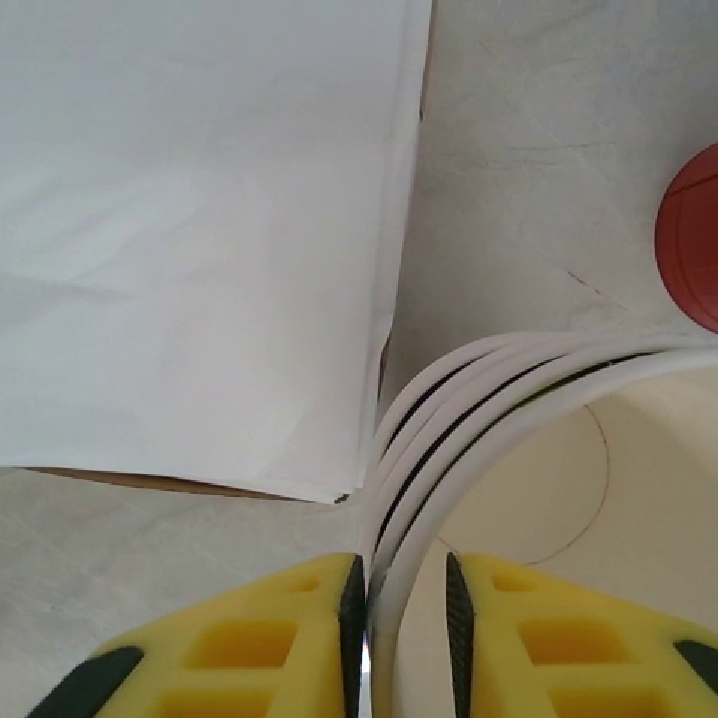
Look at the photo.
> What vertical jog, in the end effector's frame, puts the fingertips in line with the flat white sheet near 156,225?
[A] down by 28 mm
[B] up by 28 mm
B
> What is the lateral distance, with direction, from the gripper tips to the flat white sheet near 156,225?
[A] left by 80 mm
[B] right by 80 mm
A
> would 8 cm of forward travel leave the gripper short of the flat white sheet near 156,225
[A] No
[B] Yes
B
